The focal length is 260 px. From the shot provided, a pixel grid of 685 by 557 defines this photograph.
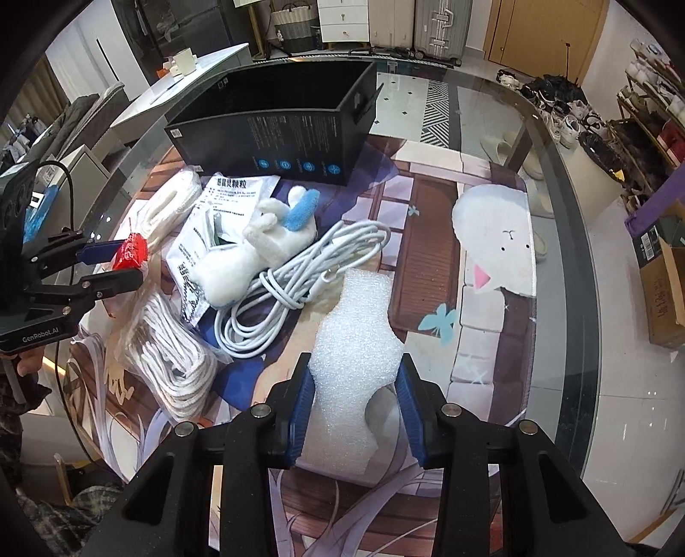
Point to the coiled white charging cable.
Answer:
[300, 278]

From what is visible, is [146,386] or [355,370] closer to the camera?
[355,370]

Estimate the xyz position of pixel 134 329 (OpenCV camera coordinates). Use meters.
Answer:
(-0.174, 0.026, 0.151)

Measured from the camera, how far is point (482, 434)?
0.209ft

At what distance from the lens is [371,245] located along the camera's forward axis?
0.148 m

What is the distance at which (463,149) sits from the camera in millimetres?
818

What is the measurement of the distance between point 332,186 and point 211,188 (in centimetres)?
11.5

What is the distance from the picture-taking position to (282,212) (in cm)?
16.2

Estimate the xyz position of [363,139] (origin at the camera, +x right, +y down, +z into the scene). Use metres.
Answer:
(0.008, -0.148, 0.216)

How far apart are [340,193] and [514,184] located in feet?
0.558

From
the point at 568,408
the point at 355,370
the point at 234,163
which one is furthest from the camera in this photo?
the point at 234,163

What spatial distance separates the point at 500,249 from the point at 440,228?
2.03 inches

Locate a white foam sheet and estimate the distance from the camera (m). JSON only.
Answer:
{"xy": [355, 342], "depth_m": 0.113}

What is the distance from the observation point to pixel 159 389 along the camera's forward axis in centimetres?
12.9

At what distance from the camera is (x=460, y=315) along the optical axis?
0.542 ft

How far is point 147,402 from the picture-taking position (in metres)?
0.148

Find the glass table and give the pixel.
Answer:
[565,300]

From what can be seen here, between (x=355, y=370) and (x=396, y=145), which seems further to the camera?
(x=396, y=145)

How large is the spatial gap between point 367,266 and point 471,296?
0.075 m

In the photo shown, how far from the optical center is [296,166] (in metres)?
0.194
